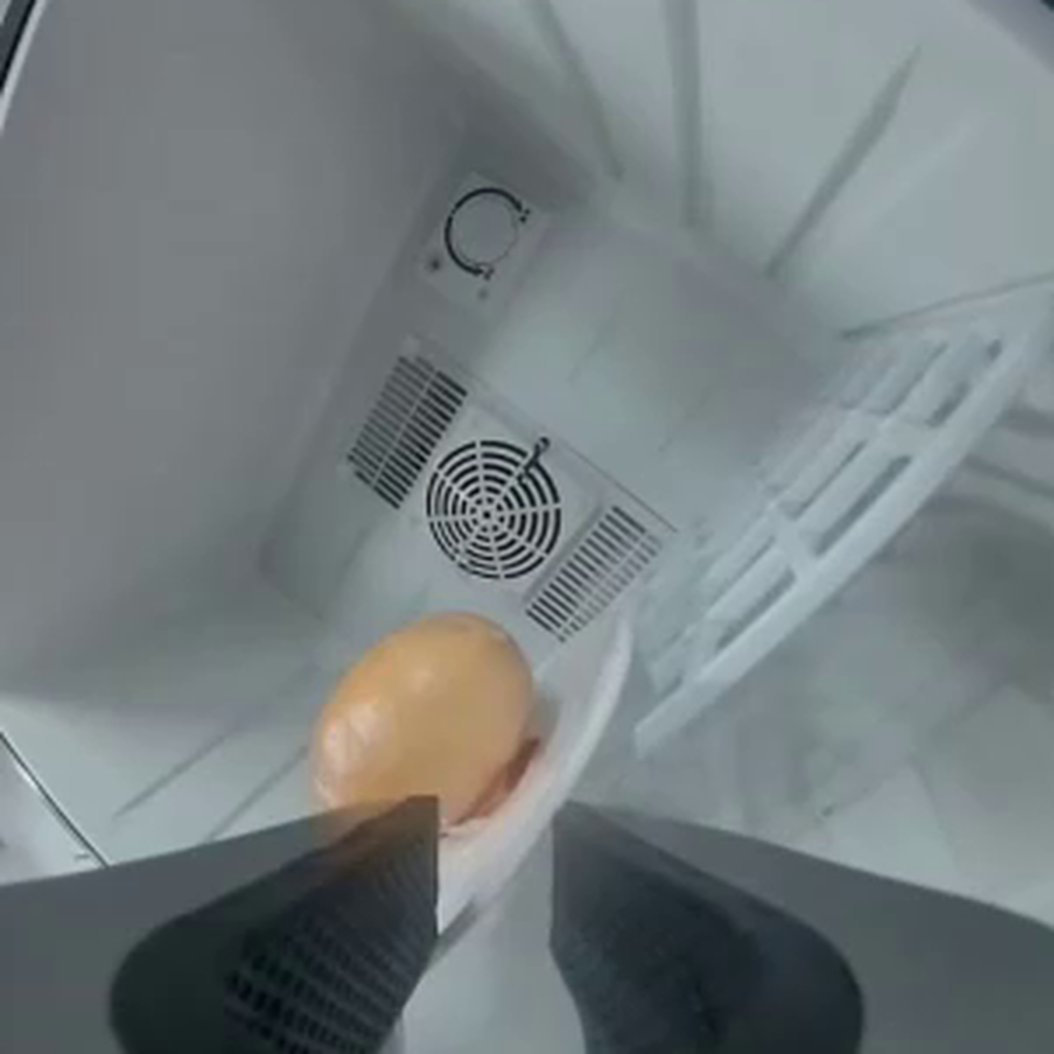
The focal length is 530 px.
Quick check: width of the round fan grille?
A. 3.6 cm B. 7.7 cm C. 5.3 cm D. 11.3 cm
Answer:
B
Which of the two, the food or the round fan grille, is further from the camera?
A. the food B. the round fan grille
Answer:
B
